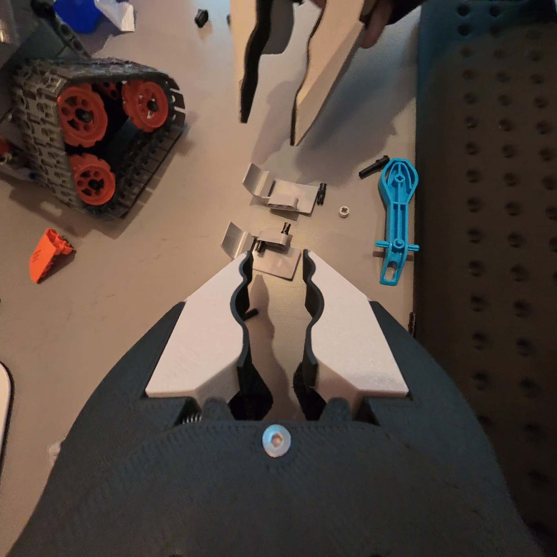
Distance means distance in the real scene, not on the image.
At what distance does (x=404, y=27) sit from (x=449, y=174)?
0.169 meters

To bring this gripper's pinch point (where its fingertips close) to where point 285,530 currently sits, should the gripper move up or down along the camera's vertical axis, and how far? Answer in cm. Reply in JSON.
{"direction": "down", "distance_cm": 5.7}

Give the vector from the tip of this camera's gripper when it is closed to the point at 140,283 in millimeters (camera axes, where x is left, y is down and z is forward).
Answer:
(109, 20, 32)

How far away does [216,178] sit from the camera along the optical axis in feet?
0.653

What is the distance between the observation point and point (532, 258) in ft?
0.463

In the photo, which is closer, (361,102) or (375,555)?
(375,555)

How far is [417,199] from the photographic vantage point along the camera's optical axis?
0.173 metres

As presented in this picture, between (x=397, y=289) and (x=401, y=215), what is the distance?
5.4cm

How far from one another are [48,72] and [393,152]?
0.754 feet

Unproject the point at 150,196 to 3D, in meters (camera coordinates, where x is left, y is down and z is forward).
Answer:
(0.110, -0.070, 0.201)

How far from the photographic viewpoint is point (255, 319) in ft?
0.555

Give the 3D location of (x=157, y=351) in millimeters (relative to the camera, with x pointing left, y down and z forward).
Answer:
(38, 23, 73)

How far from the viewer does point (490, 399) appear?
126 mm

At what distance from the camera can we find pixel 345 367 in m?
0.068

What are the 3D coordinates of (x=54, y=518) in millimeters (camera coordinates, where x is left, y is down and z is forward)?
(41, 44, 42)

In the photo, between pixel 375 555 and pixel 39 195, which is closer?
pixel 375 555

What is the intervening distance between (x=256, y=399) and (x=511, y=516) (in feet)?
0.437

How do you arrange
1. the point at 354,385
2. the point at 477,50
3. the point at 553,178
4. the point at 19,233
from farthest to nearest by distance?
the point at 19,233, the point at 477,50, the point at 553,178, the point at 354,385

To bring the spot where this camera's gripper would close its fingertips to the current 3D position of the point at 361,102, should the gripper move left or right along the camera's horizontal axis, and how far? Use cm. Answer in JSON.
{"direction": "right", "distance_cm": 7.2}

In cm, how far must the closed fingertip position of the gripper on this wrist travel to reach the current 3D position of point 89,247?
16.4

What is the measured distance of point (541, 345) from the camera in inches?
5.12

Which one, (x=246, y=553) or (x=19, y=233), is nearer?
(x=246, y=553)

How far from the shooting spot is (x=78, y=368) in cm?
17.3

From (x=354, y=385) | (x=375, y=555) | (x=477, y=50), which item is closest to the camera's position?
(x=375, y=555)

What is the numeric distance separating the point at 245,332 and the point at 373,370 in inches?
1.63

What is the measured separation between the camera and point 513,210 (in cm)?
14.9

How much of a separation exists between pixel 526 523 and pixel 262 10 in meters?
0.298
